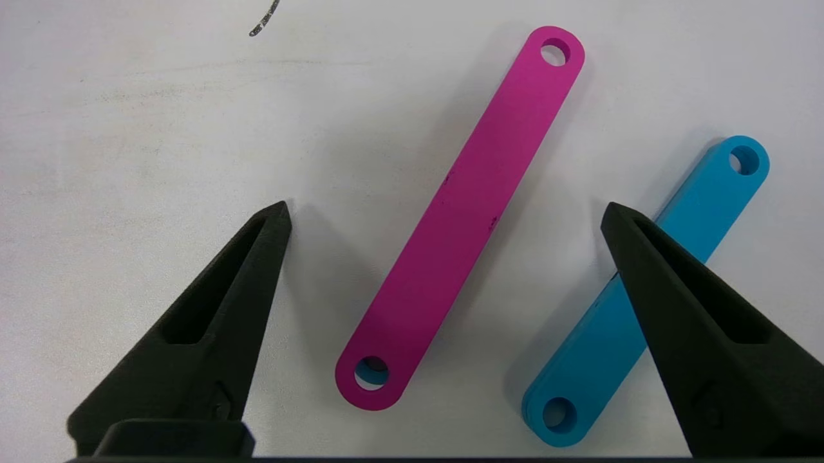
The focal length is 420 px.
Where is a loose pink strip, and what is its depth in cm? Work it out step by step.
Location: (460, 219)
Edges: (353, 405), (567, 32)
Size in the image = √((567 − 353)² + (405 − 32)²) = 430 px
Actual size ≈ 13.1 cm
Depth = focal length × actual size ÷ size in the image = 420 × 13.1 ÷ 430 = 12.8 cm
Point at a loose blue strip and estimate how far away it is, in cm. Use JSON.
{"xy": [608, 335], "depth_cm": 12.2}
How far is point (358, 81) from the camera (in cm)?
14.0
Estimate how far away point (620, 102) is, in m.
0.145
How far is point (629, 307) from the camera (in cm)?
12.4
